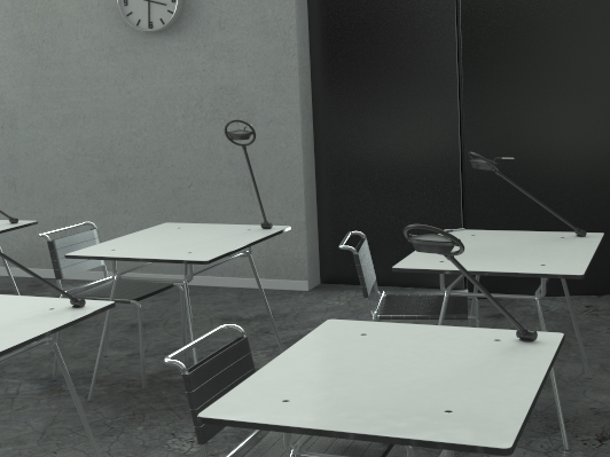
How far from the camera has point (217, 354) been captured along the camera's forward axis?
280cm

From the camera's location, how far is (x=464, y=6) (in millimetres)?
5798

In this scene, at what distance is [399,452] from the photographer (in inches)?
150

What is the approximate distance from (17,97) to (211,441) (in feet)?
12.6

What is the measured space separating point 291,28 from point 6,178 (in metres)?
2.41

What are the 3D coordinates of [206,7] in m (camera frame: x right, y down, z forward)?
(-0.62, -1.41, 6.38)

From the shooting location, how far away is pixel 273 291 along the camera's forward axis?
6512 mm

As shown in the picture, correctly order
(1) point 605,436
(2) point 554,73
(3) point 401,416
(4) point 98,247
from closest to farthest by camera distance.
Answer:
(3) point 401,416, (1) point 605,436, (4) point 98,247, (2) point 554,73

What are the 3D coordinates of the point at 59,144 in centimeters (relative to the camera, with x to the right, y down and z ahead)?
(-170, -58, 695)

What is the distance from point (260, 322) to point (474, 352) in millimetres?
3100

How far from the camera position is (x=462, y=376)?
254 cm

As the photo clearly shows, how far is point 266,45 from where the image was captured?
20.6 feet

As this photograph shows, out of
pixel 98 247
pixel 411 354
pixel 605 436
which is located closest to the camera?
pixel 411 354

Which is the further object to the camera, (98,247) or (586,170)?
(586,170)

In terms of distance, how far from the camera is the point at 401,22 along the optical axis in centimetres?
618

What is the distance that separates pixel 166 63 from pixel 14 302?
131 inches

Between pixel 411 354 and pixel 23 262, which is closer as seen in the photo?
pixel 411 354

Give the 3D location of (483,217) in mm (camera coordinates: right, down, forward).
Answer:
(1046, -70, 6007)

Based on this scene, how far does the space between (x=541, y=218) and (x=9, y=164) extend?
3.67m

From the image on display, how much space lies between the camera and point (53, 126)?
22.8 ft

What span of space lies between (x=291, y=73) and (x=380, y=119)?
0.62 meters

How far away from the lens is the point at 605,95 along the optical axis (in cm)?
588
